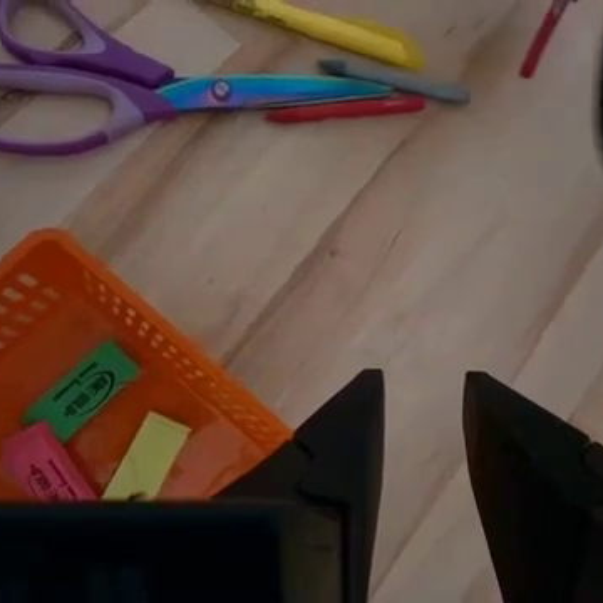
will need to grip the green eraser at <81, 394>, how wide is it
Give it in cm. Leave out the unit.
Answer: 2.0
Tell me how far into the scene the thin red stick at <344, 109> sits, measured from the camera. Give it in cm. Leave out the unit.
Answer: 28.3
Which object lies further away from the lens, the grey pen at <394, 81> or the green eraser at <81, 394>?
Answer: grey pen
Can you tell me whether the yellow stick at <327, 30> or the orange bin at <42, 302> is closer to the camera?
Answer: orange bin
